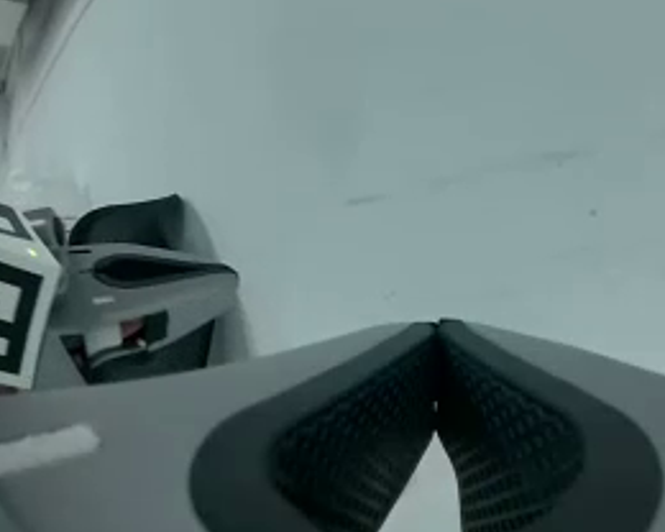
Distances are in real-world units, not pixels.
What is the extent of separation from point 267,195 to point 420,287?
31.4cm

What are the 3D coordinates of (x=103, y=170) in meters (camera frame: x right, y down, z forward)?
(-0.778, -0.273, 1.257)

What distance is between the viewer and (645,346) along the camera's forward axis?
0.316 meters

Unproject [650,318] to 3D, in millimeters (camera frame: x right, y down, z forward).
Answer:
(299, 72, 307)

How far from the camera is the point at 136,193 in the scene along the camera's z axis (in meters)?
1.056

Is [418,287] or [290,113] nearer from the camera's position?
[418,287]

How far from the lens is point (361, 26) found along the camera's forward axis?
469 mm

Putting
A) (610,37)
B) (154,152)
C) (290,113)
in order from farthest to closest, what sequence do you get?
(154,152), (290,113), (610,37)

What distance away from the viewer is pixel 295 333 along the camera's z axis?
66.5 cm

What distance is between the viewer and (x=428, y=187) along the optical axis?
0.447 metres

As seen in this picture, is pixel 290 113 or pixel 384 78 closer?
pixel 384 78

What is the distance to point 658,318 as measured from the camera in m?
0.302

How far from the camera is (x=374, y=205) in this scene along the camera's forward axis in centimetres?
50.6

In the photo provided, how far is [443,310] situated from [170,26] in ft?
3.092

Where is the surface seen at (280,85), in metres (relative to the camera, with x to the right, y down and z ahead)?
(-0.097, -0.287, 0.599)

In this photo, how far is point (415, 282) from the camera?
19.12 inches

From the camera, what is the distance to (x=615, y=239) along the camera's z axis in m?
0.315

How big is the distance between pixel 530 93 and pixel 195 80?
71.5 cm

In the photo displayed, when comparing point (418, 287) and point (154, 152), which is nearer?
point (418, 287)

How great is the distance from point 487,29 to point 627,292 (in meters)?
0.328

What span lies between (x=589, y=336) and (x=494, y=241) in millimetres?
143

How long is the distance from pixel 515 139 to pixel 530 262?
135 mm

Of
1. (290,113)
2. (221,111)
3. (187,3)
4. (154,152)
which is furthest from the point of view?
(154,152)
